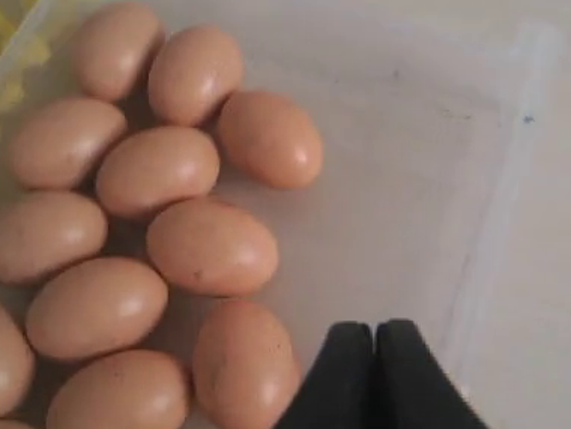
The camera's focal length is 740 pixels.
gripper tip distance to the eggs:
9.3 inches
